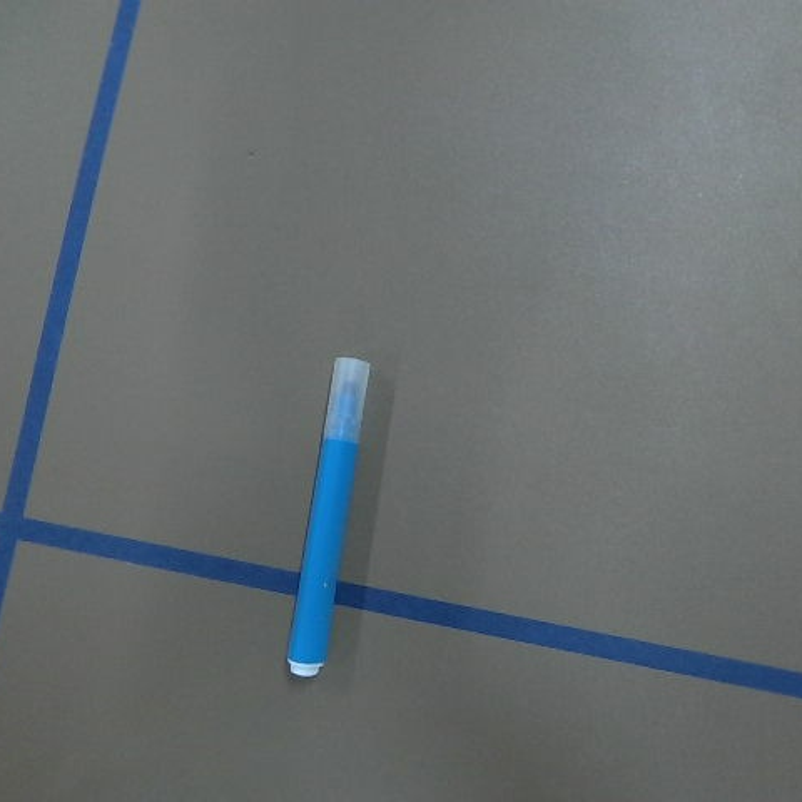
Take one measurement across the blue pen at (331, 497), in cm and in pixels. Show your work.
Physical span ≈ 13.4 cm
Endpoints: (304, 675), (353, 358)
Span in pixels = √((353 - 304)² + (675 - 358)²) = 321 px
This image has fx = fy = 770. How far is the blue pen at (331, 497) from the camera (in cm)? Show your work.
Distance = focal length · physical span / span in pixels = 770 · 13.4 / 321 = 32.1 cm
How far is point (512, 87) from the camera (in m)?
0.354
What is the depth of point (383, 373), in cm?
34.1
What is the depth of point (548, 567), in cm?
32.7
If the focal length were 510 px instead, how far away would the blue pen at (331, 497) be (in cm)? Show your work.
Distance = focal length · physical span / span in pixels = 510 · 13.4 / 321 = 21.3 cm
